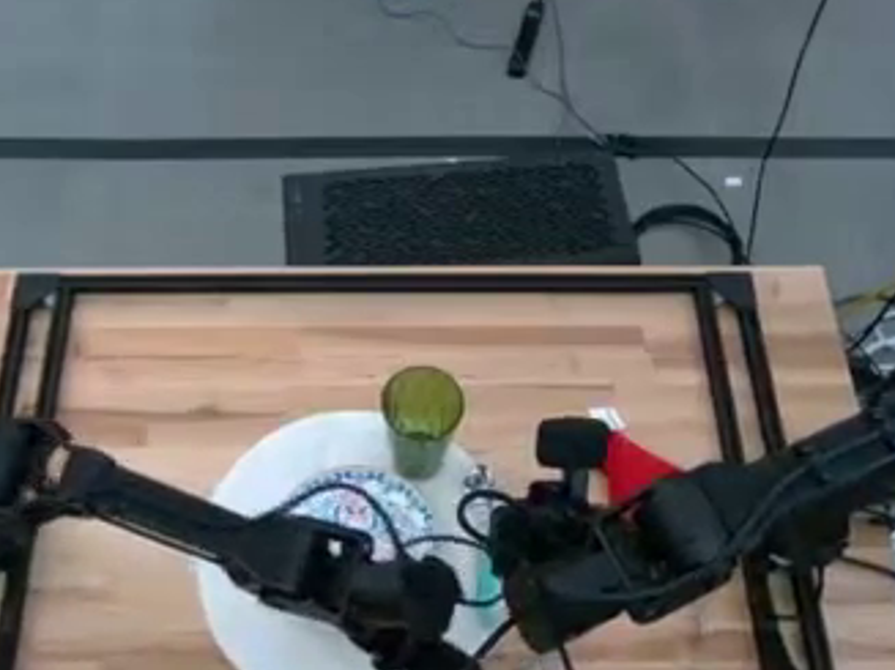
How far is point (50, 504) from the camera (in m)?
0.665
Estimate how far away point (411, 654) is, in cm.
81.4
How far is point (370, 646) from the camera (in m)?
0.792
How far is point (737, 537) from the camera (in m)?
0.566
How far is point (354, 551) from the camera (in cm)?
74.5
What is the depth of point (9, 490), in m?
0.689
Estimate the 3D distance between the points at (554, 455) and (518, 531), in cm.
7.4
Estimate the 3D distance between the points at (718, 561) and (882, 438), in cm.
15.8
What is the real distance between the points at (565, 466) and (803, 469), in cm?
18.2
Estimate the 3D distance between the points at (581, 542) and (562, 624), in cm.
9.8
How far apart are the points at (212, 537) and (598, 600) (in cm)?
30.2
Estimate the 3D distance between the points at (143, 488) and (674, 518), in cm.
39.4
